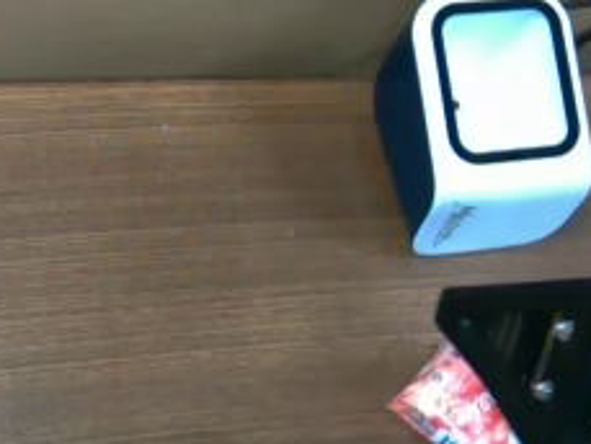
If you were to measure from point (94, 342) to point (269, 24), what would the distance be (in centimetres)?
21.3

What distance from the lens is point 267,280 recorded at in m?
0.464

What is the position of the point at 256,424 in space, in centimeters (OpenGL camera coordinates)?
(-2.0, -10.2, -42.5)

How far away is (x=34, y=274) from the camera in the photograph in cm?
42.7

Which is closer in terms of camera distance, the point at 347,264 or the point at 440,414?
the point at 440,414

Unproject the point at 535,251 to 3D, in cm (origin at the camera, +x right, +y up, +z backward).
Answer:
(13.0, -1.8, -51.7)

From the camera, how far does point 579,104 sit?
1.566ft

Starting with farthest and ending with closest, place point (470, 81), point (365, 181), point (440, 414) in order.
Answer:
1. point (365, 181)
2. point (470, 81)
3. point (440, 414)

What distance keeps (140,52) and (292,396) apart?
0.217 metres

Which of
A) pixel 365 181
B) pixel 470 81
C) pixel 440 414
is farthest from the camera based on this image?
pixel 365 181

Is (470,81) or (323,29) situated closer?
(470,81)

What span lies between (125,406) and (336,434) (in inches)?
4.25

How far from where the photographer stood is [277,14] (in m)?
0.495

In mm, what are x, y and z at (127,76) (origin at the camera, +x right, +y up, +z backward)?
(-102, 89, -508)

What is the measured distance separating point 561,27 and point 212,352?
247 mm

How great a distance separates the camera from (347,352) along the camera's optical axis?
1.499ft

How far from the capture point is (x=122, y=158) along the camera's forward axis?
473mm

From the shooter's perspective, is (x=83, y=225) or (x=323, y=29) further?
(x=323, y=29)

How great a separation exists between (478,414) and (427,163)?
0.127 m

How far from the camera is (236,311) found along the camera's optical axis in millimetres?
450

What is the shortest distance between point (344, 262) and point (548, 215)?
108 mm

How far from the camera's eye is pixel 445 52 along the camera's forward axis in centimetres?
45.6

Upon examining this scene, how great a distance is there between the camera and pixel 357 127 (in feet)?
1.722
